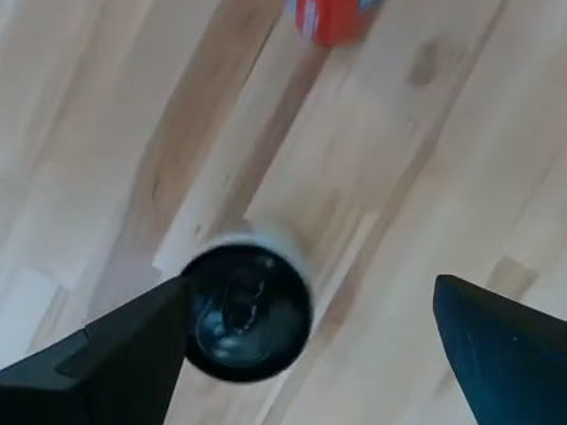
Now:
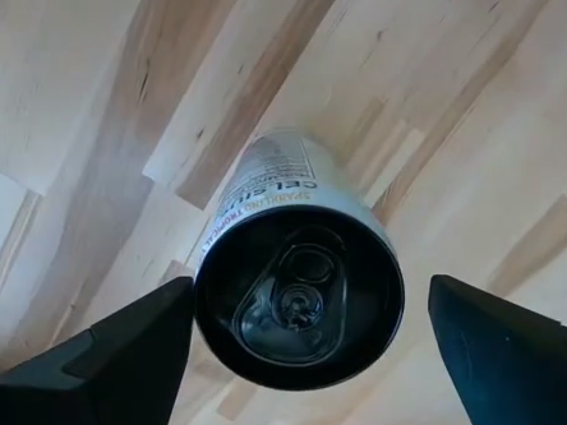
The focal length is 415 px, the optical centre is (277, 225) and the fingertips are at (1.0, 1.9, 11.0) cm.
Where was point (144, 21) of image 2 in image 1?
[154, 147]
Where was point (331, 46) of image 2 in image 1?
[294, 155]
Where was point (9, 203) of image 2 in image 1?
[42, 297]
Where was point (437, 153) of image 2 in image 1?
[389, 231]
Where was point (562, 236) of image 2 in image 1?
[512, 292]
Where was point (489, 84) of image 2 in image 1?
[421, 173]
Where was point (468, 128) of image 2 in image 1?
[409, 208]
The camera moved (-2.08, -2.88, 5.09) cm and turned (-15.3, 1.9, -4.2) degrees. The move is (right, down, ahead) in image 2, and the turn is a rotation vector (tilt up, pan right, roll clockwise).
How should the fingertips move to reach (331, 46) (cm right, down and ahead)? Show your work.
In image 1: (294, 155)
Lens distortion: small
With the camera's turn undone = (294, 155) rotated by (15.3, -1.9, 4.2) degrees = (291, 34)
Parallax in x = 291 - 331 = -40 px
Pixels from centre = 291 - 277 = 14 px
Depth = (focal length * move right - pixels from centre * move ahead) / parallax = (415 * (-2.08) - 14 * 5.09) / (-40) = (-863.2 - 71.26) / (-40) = -934.46 / (-40) = 23.4 cm
Right of the camera = (x - centre x) * depth / focal length = (331 - 277) * 23.4 / 415 = 3.0 cm
Down from the camera = (y - centre y) * depth / focal length = (46 - 225) * 23.4 / 415 = -10.1 cm
From the fingertips = (right, down, depth) - fingertips = (3.0, -10.1, 23.4) - (1.0, 1.9, 11.0) = (2.0, -12.0, 12.4) cm
Would the fingertips close on that exact spot? no
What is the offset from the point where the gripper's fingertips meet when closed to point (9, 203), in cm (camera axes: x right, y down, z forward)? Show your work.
In image 1: (42, 297)
Lens distortion: small
With the camera's turn undone = (42, 297) rotated by (15.3, -1.9, 4.2) degrees = (24, 168)
Parallax in y = 168 - 203 = -35 px
Pixels from centre = 168 - 225 = -57 px
Depth = (focal length * move down - pixels from centre * move ahead) / parallax = (415 * (-2.88) - (-57) * 5.09) / (-35) = (-1195.2 - (-290.13)) / (-35) = -905.07 / (-35) = 25.9 cm
Right of the camera ~ -16.9 cm
Down from the camera ~ -1.4 cm
From the fingertips = (right, down, depth) - fingertips = (-16.9, -1.4, 25.9) - (1.0, 1.9, 11.0) = (-17.9, -3.3, 14.9) cm
Would the fingertips close on that exact spot? no
